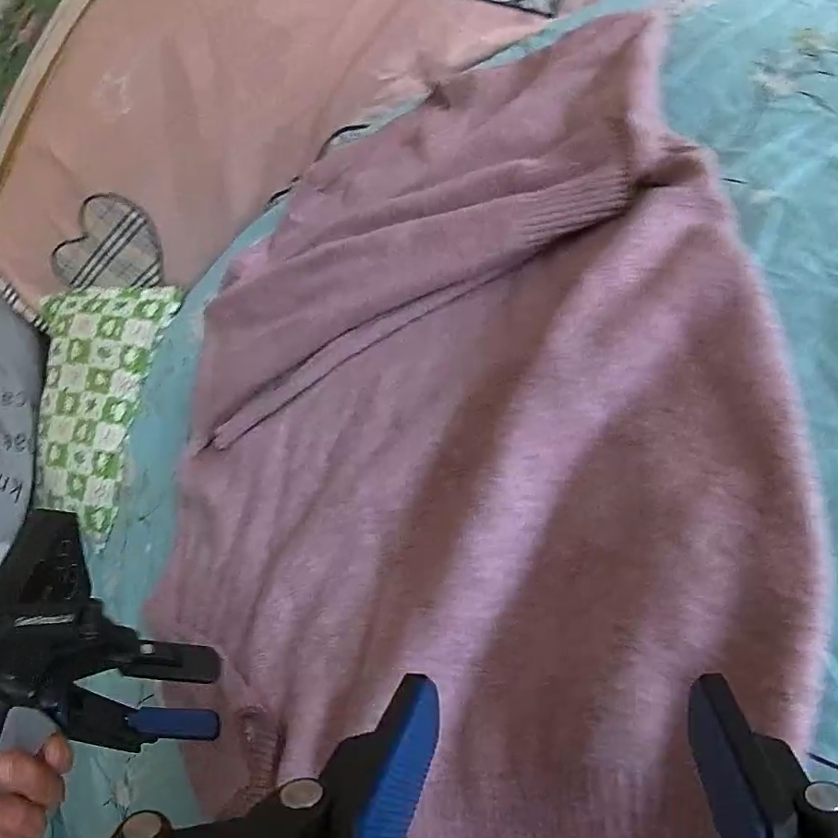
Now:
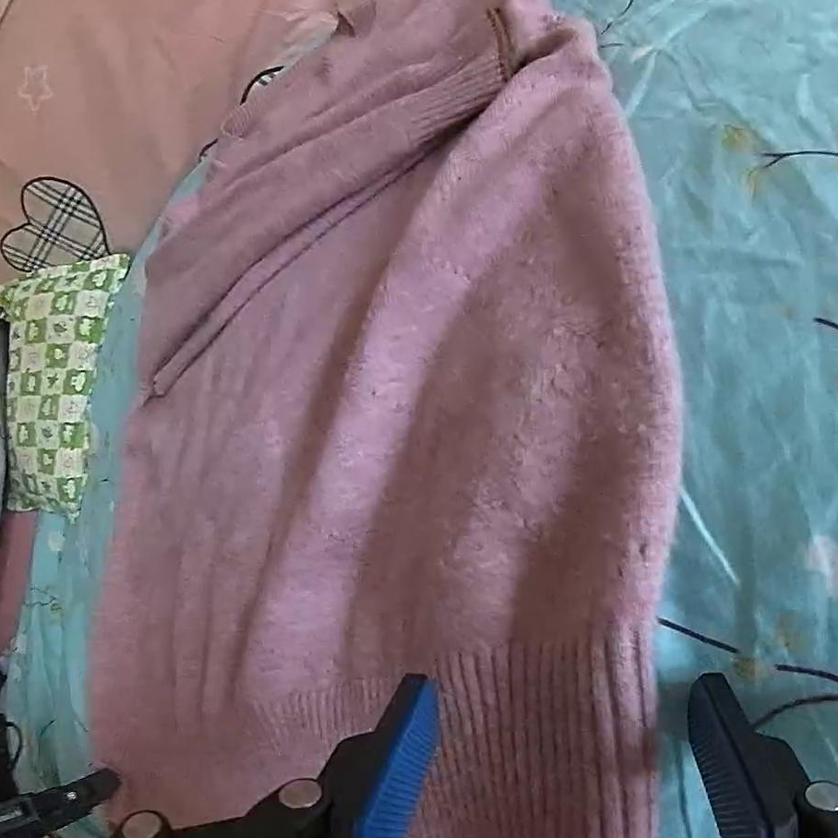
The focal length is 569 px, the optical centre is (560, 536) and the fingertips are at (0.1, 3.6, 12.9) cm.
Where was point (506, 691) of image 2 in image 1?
[657, 804]
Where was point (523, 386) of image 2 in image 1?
[683, 538]
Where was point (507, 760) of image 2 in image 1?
out of view
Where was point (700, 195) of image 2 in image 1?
[837, 373]
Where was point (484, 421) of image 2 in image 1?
[640, 563]
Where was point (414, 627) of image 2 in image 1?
[553, 740]
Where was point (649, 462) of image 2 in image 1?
[806, 625]
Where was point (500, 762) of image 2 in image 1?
out of view
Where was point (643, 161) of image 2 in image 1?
[786, 327]
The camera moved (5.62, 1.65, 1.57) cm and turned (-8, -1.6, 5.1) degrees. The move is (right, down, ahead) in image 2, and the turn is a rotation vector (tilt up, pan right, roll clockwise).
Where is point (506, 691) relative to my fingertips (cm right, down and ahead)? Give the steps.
Same point in image 1: (657, 804)
Lens distortion: too large to triangulate
Estimated depth ~ 14.2 cm
Right of the camera = (x - centre x) * depth / focal length = (506 - 560) * 14.2 / 569 = -1.3 cm
Down from the camera = (y - centre y) * depth / focal length = (691 - 536) * 14.2 / 569 = 3.9 cm
Offset = (right, down, depth) - fingertips = (-1.3, 3.9, 14.2) - (0.1, 3.6, 12.9) = (-1.4, 0.3, 1.3) cm
Is that point where the fingertips would close? maybe
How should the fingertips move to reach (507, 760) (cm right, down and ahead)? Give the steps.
Same point in image 1: out of view, so can't triangulate
Estimated depth ~ 14.0 cm
Right of the camera ~ -1.4 cm
Down from the camera ~ 5.9 cm
Offset = (right, down, depth) - fingertips = (-1.4, 5.9, 14.0) - (0.1, 3.6, 12.9) = (-1.5, 2.3, 1.1) cm
Is that point where the fingertips would close? no
